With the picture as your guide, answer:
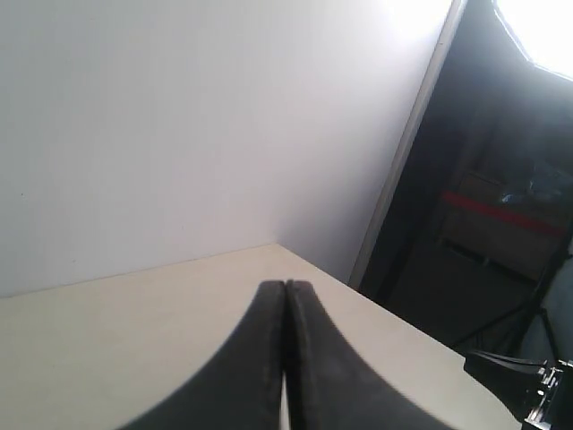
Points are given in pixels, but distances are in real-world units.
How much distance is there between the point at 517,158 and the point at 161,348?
158.2cm

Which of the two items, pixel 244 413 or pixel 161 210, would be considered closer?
pixel 244 413

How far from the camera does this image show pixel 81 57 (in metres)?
0.559

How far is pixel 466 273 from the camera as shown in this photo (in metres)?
2.021

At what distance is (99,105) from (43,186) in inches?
5.14

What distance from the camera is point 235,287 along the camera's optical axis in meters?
0.846

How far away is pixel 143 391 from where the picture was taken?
553 millimetres

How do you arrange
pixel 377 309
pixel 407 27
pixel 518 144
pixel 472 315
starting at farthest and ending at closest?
pixel 472 315, pixel 518 144, pixel 407 27, pixel 377 309

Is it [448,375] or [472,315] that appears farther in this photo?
[472,315]

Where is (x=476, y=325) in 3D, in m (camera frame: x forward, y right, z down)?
(2.033, 0.877, 0.596)

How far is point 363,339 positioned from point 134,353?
0.388 metres

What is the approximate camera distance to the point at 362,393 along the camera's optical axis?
6.8 cm

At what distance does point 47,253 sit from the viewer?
632 mm

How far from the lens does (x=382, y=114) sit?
3.993 feet

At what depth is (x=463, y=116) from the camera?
167.6 centimetres

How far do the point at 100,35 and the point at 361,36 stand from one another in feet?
1.992

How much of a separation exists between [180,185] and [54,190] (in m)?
0.214

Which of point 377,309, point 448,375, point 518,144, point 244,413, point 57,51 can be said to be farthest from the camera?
point 518,144

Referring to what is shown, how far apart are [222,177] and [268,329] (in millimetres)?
766

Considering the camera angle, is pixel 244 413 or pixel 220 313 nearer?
pixel 244 413

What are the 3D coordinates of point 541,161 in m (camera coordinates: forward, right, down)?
(1.705, 0.982, -0.128)

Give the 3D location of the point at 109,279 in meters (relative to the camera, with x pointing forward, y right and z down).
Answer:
(0.762, -0.301, 0.146)

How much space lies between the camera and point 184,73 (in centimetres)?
68.9
